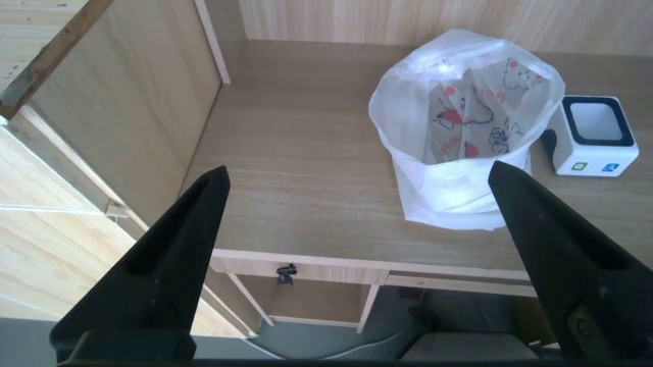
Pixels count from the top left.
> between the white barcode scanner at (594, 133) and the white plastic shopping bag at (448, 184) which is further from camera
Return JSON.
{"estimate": "white barcode scanner"}
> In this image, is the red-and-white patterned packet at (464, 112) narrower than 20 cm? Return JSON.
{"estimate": false}
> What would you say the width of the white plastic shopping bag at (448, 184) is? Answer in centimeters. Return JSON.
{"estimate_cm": 24}
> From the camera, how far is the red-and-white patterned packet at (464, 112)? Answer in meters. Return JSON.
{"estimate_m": 0.57}
